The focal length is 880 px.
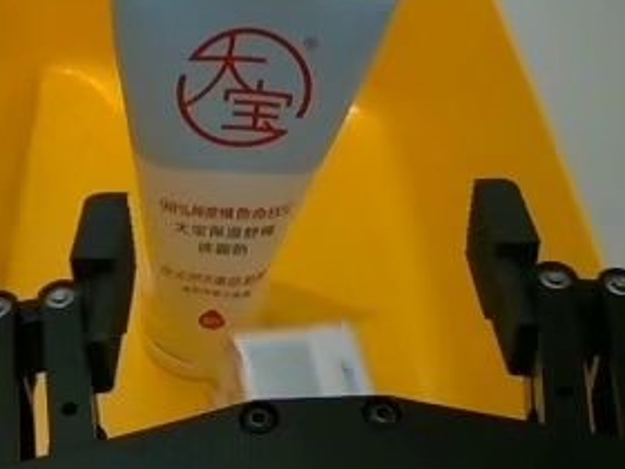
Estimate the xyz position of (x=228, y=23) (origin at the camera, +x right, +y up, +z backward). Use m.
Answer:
(-0.020, 0.051, -0.207)

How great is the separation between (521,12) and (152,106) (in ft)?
1.141

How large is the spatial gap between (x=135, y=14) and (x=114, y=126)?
0.202 m

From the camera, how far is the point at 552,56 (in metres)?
0.493

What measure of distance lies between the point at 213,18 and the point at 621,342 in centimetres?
11.7

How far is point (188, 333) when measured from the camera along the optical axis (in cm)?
30.4

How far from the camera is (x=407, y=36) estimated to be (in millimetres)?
394

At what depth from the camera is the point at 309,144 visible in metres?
0.237

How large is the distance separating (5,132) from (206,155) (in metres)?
0.159

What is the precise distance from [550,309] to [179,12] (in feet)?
0.362

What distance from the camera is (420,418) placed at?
0.124 m

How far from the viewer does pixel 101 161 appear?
15.23 inches

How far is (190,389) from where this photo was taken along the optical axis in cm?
32.6

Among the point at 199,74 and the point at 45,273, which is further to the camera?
the point at 45,273

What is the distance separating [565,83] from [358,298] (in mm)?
199

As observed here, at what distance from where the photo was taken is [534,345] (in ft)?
0.494

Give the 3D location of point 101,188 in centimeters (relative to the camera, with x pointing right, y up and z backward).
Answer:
(-9.2, 2.0, -37.9)

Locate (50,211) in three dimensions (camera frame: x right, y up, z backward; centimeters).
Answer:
(-11.0, 1.0, -36.5)

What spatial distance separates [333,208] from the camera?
0.390 m
